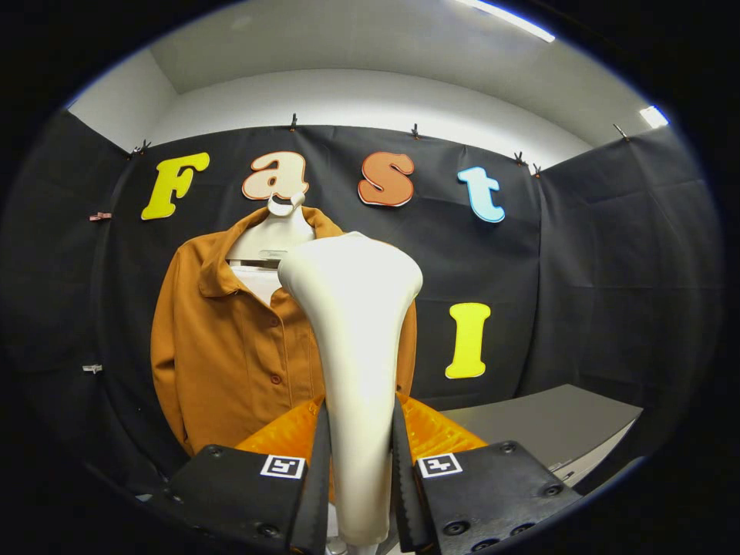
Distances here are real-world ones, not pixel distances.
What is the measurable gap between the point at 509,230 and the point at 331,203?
703 mm

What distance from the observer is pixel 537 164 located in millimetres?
1029

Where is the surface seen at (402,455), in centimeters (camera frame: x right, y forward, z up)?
(1.3, 7.1, -7.6)

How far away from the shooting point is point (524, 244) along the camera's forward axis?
0.911m

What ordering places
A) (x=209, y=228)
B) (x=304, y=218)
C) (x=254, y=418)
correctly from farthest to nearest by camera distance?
1. (x=209, y=228)
2. (x=304, y=218)
3. (x=254, y=418)

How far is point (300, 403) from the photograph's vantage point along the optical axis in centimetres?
30.7

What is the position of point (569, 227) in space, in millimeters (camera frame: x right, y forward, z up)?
(879, 833, 263)

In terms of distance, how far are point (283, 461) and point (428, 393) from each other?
0.865 m

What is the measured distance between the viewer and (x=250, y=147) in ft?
2.408

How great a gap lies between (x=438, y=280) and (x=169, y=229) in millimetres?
954

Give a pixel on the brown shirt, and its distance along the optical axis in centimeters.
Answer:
[225,346], 31.0 centimeters

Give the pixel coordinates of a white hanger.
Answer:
(272,230)

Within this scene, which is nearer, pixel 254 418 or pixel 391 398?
pixel 391 398

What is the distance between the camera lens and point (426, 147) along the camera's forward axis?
0.891 m

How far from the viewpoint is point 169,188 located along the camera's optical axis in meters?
0.643

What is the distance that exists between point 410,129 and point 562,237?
0.853 m

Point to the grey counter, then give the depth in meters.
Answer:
[549, 424], 0.308 meters

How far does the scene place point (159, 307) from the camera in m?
0.296

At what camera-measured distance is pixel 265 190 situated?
2.385 ft

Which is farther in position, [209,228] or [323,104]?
[323,104]

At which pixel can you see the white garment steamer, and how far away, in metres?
[354, 339], 0.114 metres
